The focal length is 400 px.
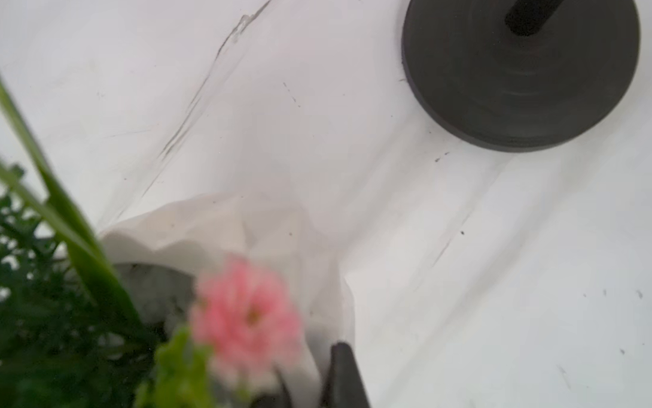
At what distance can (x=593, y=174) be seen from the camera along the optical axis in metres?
0.209

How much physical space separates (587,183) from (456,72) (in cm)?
8.2

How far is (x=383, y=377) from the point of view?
0.211 metres

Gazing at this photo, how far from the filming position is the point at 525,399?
0.205 m

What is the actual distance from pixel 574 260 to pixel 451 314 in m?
0.063

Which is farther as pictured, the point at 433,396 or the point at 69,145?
the point at 69,145

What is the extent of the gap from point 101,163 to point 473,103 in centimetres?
21.6

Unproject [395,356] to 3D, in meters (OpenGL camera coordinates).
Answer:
(0.033, -0.068, -0.212)

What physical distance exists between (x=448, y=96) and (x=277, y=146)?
95mm

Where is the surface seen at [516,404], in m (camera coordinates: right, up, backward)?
(0.087, -0.084, -0.205)

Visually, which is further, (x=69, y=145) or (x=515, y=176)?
(x=69, y=145)

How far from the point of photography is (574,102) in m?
0.196

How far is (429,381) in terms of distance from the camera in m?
0.209

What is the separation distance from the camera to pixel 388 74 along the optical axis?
22.2 cm

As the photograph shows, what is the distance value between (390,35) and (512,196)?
10.4cm

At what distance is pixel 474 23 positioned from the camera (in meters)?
0.201

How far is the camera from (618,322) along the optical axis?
203 mm

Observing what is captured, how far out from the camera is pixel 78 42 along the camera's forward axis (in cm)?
24.5

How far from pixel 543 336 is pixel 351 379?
0.155 meters

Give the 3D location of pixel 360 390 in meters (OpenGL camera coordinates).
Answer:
(0.006, -0.034, -0.085)

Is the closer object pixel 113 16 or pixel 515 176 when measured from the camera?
pixel 515 176
